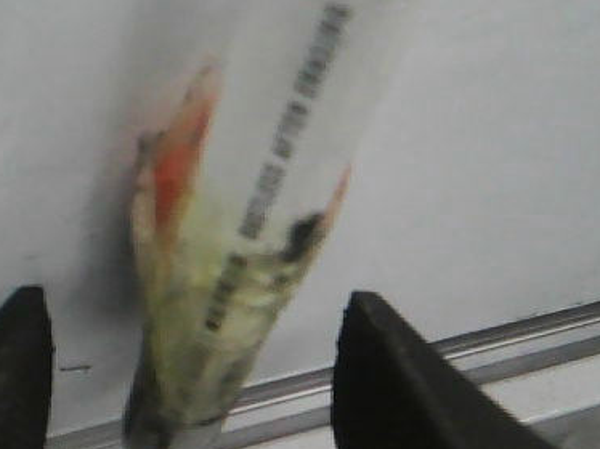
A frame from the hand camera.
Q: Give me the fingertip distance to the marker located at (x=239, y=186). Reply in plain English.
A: The marker located at (x=239, y=186) sits 44 millimeters from the gripper's fingertips.
